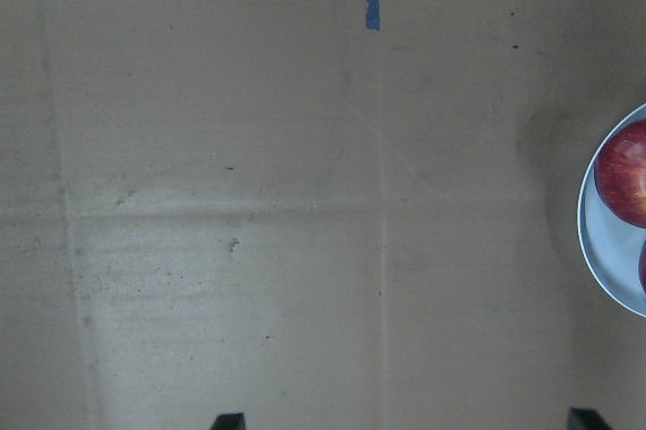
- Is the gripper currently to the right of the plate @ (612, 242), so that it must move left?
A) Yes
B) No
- B
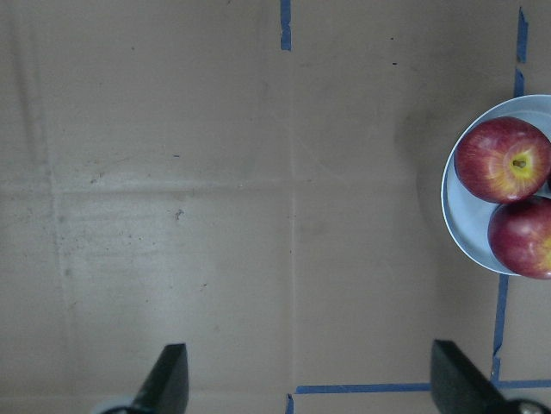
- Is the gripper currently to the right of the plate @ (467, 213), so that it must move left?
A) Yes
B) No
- B
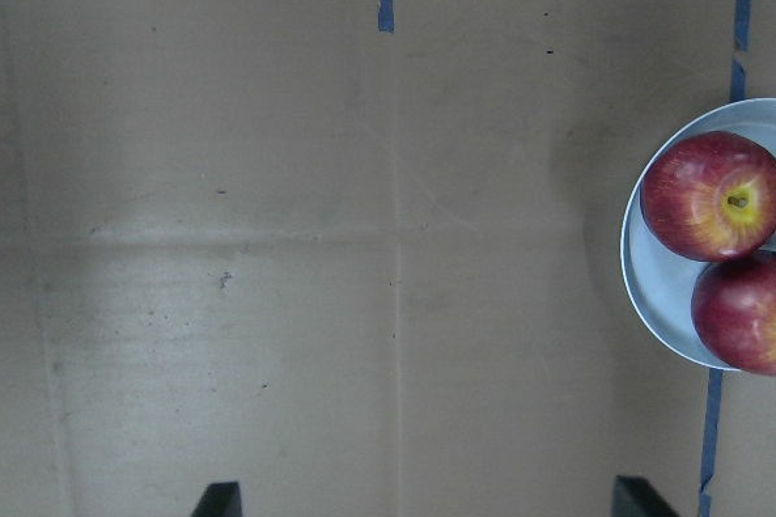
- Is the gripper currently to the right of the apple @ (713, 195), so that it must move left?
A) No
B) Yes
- A
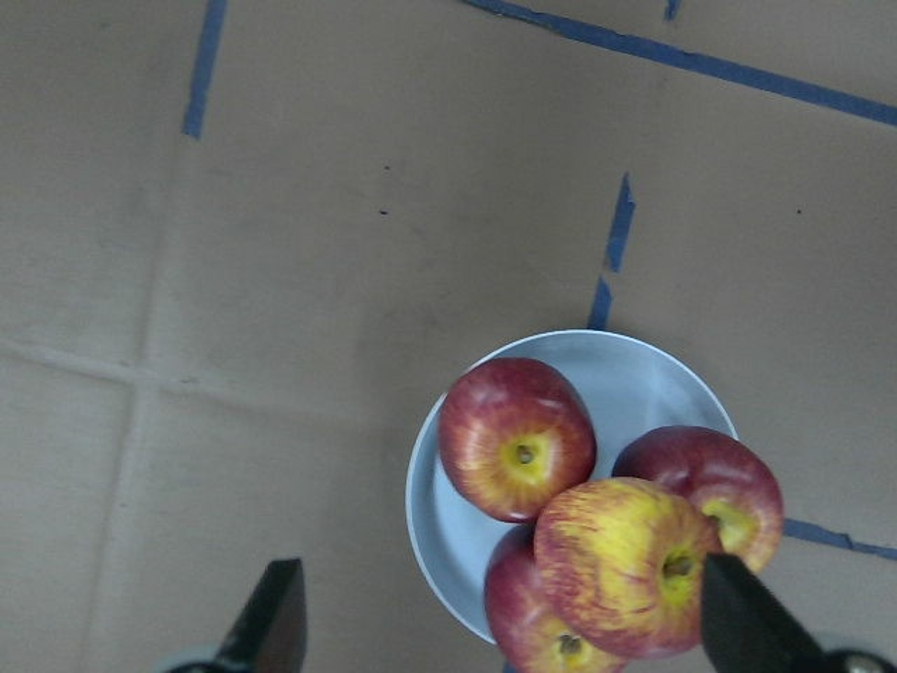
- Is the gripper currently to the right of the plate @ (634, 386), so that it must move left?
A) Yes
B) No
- B
